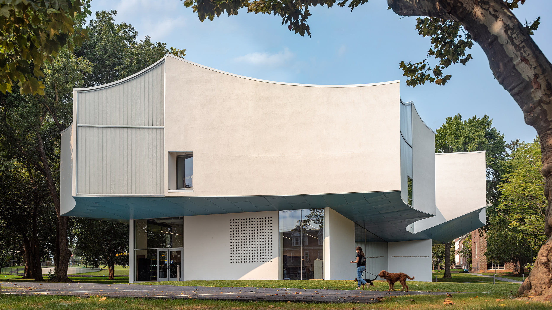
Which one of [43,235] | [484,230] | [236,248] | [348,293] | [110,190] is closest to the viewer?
[348,293]

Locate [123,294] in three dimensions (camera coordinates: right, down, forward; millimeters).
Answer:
(-3666, 3359, 9766)

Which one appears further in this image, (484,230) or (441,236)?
(484,230)

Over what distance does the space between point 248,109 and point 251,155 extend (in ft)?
7.91

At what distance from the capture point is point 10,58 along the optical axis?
764 cm

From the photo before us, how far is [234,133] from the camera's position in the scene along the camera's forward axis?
2120 centimetres

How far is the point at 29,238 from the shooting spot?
3569cm

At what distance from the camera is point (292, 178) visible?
2053 cm

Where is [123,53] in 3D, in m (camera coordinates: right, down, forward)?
(-12.75, -8.45, 33.81)

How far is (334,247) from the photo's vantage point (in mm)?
23516

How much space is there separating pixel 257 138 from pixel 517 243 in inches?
1608

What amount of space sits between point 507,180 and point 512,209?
335 cm

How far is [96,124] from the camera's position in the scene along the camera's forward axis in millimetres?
21047

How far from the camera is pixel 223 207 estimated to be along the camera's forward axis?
23.5 metres

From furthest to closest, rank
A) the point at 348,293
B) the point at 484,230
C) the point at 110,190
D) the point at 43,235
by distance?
the point at 484,230, the point at 43,235, the point at 110,190, the point at 348,293

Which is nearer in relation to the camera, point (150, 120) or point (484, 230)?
point (150, 120)

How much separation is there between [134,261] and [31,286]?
52.8ft

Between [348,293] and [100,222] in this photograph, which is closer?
[348,293]

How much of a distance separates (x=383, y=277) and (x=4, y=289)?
10632 mm

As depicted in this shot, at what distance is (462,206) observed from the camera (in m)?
32.6

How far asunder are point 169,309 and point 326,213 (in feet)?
55.1

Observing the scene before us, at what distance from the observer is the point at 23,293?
9617mm

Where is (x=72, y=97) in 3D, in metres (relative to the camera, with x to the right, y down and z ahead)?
(-15.51, -4.39, 30.88)
